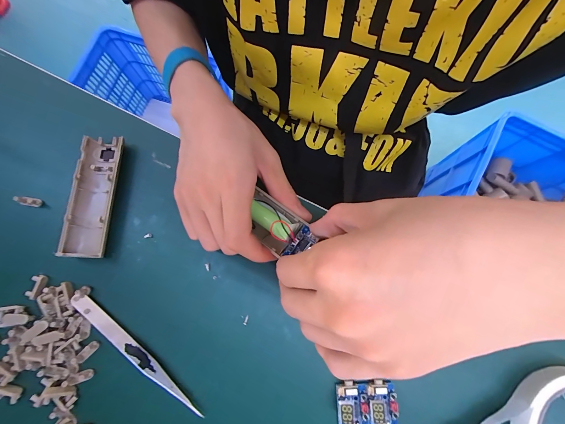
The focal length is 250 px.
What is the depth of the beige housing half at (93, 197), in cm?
21.5
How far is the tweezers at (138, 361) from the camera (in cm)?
19.0
